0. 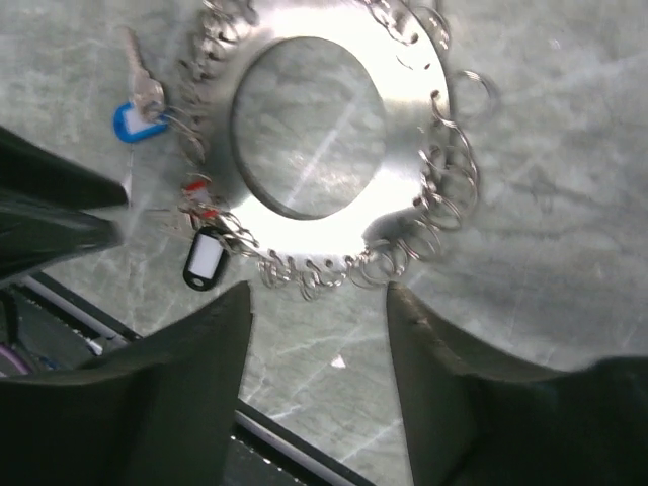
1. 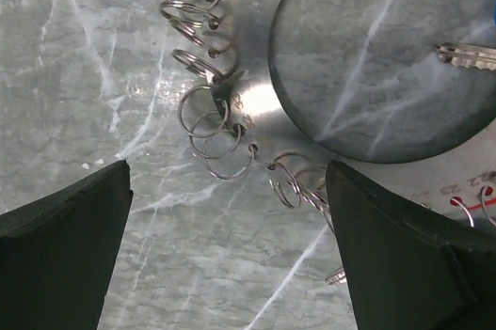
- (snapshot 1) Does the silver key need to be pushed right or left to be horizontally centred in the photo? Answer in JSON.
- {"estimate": "left"}
